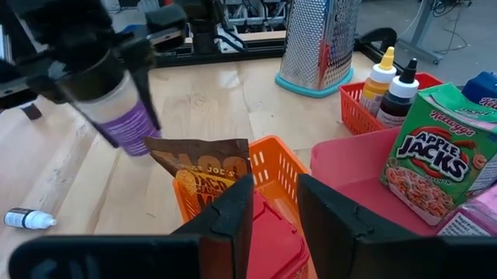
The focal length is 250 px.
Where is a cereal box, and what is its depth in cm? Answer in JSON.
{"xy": [435, 158], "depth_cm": 22.4}
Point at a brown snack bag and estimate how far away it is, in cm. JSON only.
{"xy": [197, 174], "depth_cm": 19.0}
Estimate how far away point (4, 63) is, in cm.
19.5
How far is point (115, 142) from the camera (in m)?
0.230
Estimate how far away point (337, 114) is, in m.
0.404
